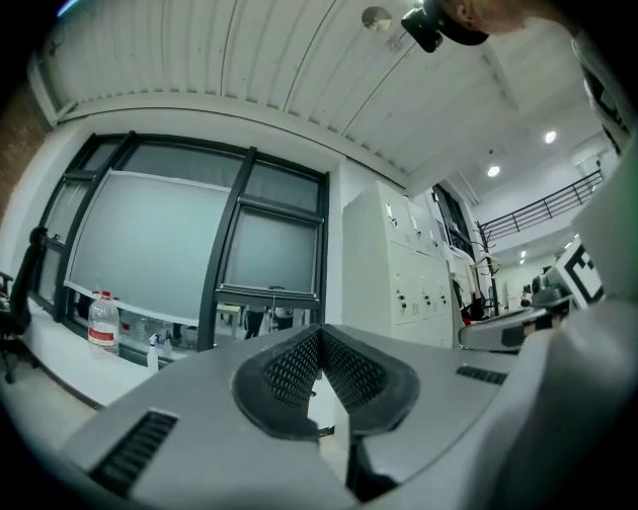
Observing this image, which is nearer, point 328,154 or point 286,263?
point 286,263

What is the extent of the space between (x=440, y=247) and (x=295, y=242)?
1.348m

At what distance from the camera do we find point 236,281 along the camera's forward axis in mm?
1134

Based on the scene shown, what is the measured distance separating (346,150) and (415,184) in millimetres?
1231

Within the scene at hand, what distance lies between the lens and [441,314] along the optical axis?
0.914 metres

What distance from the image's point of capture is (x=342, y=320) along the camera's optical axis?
1.001 metres

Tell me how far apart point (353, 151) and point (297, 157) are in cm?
69.8

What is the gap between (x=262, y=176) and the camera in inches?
60.72

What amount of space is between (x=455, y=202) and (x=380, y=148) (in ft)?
17.858

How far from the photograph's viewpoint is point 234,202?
1168mm

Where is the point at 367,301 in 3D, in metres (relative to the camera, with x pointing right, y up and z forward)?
(0.273, -0.262, 0.827)

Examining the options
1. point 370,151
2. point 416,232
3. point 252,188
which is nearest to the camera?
point 416,232

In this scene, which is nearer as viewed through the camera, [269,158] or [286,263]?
[286,263]

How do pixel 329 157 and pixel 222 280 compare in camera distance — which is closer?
pixel 222 280

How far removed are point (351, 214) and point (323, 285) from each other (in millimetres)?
658

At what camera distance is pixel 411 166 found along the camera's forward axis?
1.921m

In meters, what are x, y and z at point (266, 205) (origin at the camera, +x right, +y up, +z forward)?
(-0.469, 0.443, 1.299)

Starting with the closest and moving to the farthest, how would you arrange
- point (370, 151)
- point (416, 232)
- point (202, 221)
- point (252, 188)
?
point (416, 232) → point (202, 221) → point (252, 188) → point (370, 151)

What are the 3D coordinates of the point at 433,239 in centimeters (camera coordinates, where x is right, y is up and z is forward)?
(98.4, 13.4, 112.9)

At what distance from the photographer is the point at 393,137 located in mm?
1524

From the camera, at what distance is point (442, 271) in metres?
1.069

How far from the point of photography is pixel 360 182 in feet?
5.206

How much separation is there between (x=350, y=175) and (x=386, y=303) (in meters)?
1.402
